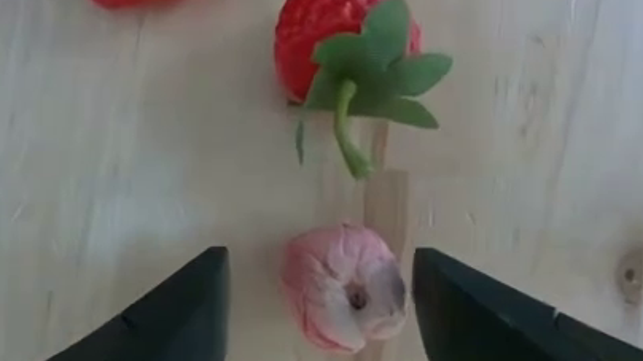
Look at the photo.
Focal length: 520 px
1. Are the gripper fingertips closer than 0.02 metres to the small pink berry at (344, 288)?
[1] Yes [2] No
1
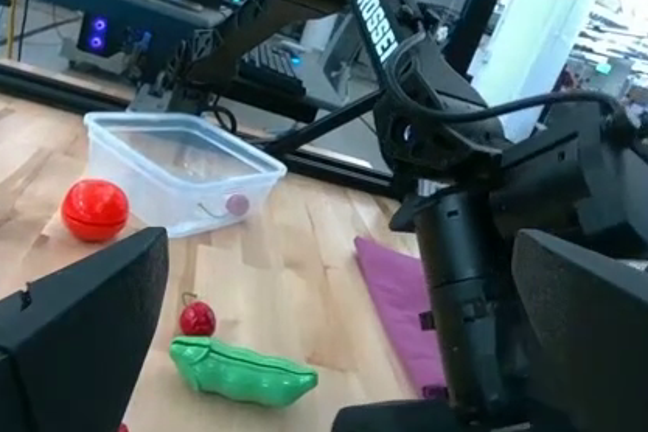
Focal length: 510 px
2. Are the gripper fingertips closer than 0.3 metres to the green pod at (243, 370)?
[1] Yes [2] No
1
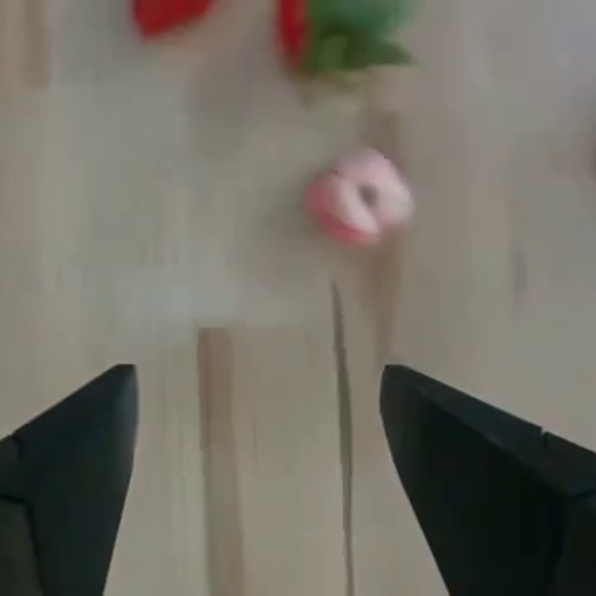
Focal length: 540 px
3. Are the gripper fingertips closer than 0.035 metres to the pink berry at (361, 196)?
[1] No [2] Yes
1
